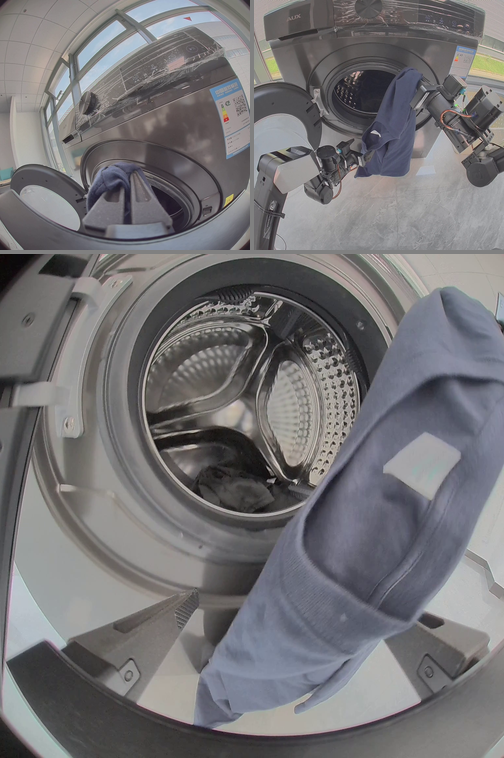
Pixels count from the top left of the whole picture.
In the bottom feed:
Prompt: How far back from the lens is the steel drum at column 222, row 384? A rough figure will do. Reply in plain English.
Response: The steel drum at column 222, row 384 sits about 33 cm away.

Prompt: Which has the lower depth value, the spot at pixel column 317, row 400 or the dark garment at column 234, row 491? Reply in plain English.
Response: Pretty sure it's the dark garment at column 234, row 491.

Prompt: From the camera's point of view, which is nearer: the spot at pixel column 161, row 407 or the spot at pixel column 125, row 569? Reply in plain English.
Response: The spot at pixel column 125, row 569 is closest.

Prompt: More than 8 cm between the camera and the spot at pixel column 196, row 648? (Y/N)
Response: Y.

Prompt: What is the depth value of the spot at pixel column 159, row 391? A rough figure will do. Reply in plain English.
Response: Somewhere near 31 cm.

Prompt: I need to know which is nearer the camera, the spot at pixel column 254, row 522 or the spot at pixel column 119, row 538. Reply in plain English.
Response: It's the spot at pixel column 119, row 538.

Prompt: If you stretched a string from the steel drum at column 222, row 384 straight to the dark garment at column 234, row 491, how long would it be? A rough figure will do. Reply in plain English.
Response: Roughly 25 cm in a straight line.

